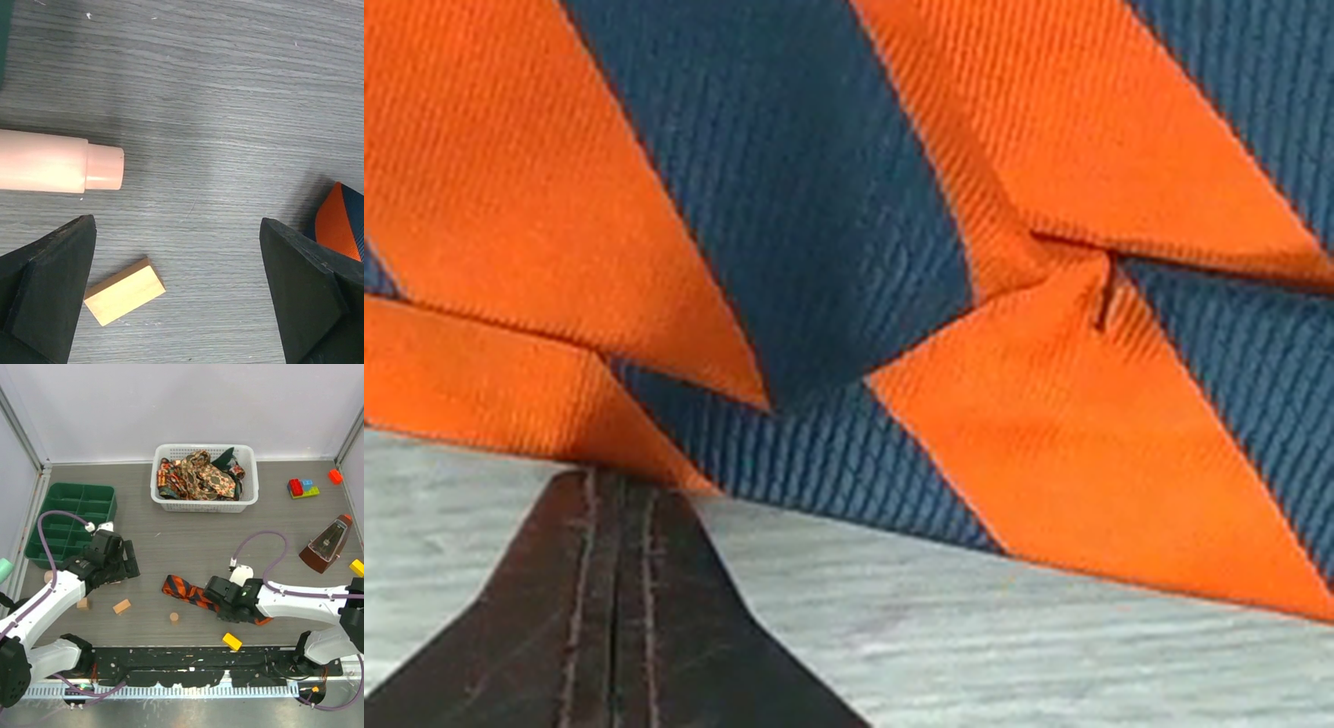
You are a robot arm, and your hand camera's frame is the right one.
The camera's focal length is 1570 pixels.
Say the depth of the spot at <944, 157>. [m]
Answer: I'd say 0.126 m.
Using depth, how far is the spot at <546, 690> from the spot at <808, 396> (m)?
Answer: 0.049 m
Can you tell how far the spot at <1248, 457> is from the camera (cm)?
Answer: Estimated at 13.7 cm.
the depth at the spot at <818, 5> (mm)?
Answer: Its depth is about 120 mm.
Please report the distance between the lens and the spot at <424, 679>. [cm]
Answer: I'd say 9.4 cm.
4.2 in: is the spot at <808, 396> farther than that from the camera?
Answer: Yes
